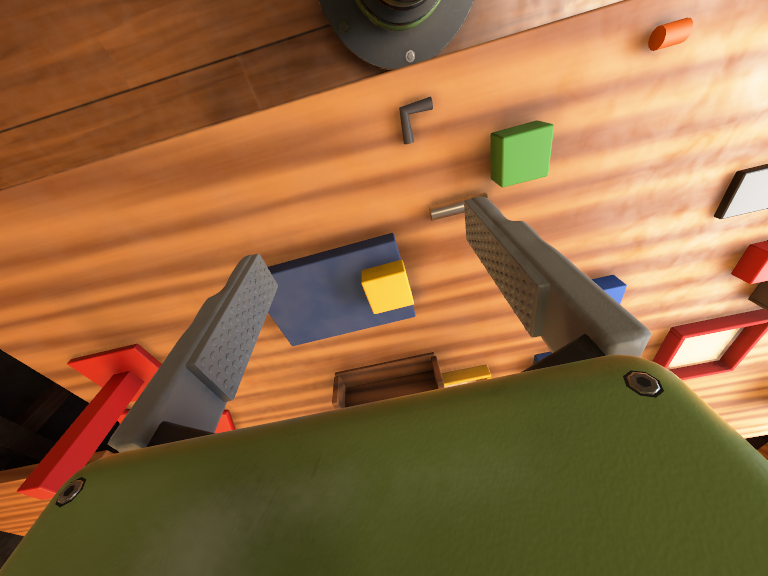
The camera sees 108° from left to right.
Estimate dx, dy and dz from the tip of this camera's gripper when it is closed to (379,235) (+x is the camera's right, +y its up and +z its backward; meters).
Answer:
(0.005, 0.039, -0.180)

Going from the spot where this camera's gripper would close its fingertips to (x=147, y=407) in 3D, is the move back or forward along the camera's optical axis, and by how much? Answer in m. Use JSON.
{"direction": "back", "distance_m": 0.068}

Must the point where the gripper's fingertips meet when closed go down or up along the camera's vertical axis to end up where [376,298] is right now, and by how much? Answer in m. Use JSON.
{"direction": "down", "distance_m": 0.033}

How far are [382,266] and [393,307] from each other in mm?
50

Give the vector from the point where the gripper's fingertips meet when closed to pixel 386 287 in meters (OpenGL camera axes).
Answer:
(0.013, -0.021, -0.166)

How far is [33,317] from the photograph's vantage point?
1.184 ft

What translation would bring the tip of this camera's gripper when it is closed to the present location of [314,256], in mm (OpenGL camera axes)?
(-71, 15, -182)

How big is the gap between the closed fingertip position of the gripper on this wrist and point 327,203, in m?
0.17

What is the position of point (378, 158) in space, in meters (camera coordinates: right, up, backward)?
(-0.005, 0.127, -0.274)

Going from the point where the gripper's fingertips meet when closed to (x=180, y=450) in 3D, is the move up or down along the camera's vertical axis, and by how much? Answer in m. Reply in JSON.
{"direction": "down", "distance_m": 0.051}

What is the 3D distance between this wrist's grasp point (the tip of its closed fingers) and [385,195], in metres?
0.17

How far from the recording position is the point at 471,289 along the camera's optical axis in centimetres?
38.2

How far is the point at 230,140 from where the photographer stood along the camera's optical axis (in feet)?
0.84

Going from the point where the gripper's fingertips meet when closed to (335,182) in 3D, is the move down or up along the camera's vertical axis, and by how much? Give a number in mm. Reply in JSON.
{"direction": "up", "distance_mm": 86}

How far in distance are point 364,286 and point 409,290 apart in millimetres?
51

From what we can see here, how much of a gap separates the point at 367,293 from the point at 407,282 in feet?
0.15

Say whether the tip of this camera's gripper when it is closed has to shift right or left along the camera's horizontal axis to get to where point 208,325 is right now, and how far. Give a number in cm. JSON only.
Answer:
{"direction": "left", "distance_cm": 5.3}

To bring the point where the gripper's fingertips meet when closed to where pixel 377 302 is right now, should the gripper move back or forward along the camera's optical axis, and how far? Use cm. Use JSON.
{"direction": "forward", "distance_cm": 17.8}

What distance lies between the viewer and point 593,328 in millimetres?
63

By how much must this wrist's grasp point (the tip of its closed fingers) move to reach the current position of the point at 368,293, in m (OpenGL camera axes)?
(-0.007, -0.028, -0.169)
